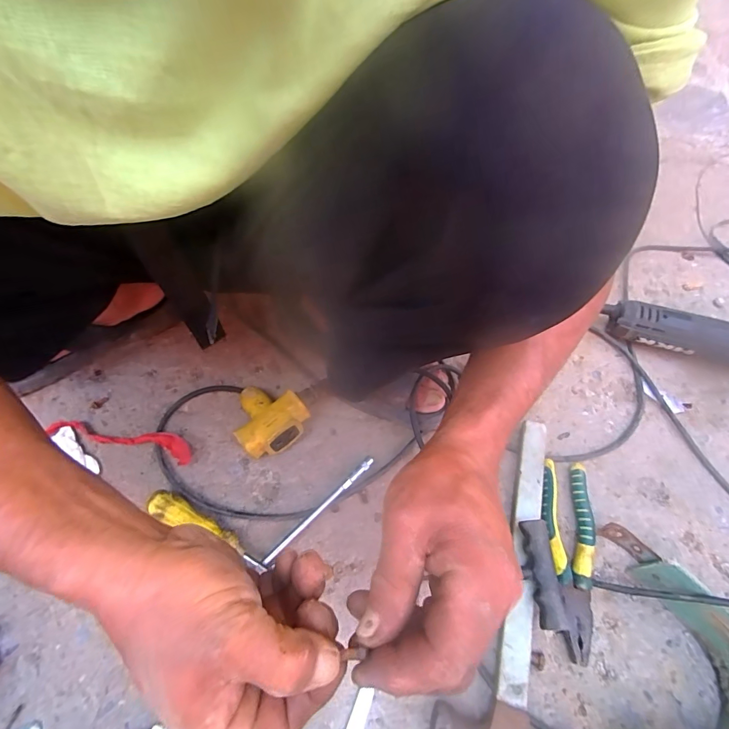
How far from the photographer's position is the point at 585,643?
0.38m

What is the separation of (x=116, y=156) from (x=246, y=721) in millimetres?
278

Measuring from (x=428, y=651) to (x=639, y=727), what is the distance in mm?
357

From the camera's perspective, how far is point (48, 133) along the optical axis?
7.25 inches

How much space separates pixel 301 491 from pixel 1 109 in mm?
394

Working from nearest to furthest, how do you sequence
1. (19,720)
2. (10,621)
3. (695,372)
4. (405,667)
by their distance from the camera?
(405,667) < (19,720) < (10,621) < (695,372)

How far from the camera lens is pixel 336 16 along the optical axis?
0.456 ft

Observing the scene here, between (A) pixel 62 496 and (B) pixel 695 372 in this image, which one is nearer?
(A) pixel 62 496

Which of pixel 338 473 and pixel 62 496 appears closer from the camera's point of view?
pixel 62 496

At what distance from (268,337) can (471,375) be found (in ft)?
1.16

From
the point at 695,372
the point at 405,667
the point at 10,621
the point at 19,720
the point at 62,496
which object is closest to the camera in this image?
the point at 405,667

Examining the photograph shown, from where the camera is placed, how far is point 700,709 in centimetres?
37.0

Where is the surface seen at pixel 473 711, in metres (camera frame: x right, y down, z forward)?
(0.100, 0.318, 0.361)

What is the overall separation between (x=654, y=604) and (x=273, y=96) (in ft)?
1.83

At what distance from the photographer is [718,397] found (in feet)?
1.82

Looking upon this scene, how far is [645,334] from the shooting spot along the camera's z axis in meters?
0.55

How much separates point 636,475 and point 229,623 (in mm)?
504

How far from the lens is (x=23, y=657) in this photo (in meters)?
0.37

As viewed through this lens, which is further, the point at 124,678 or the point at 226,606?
the point at 124,678

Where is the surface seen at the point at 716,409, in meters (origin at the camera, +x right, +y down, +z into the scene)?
(0.486, 0.062, 0.543)

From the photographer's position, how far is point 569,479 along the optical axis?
474mm

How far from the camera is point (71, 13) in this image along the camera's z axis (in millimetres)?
142

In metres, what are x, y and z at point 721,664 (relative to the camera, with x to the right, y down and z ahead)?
(0.339, 0.286, 0.374)
